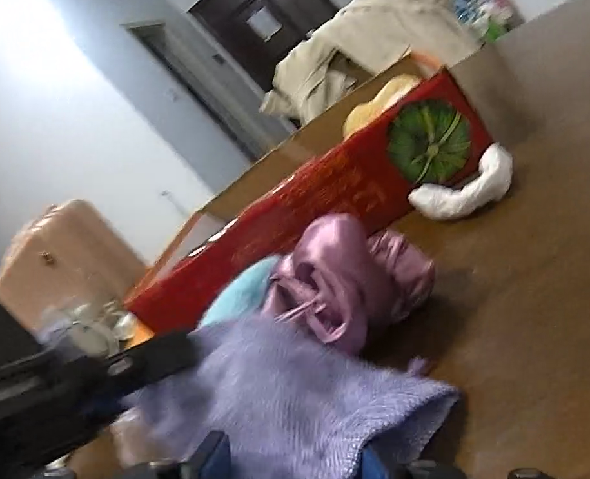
In this picture, how far from the camera is the spot at (120, 18) (m)? Roughly is fine. Roughly 3.4 m
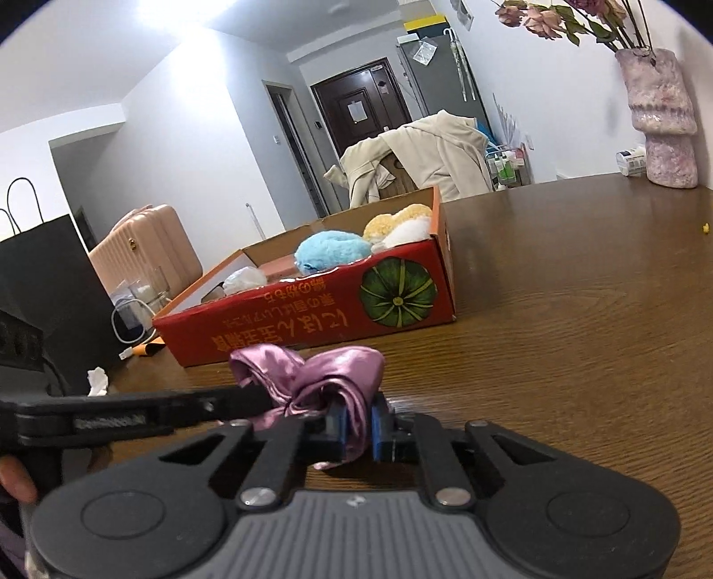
In this picture, how far from the camera is the spot at (530, 315) (m)? Roughly is fine. Roughly 0.2 m
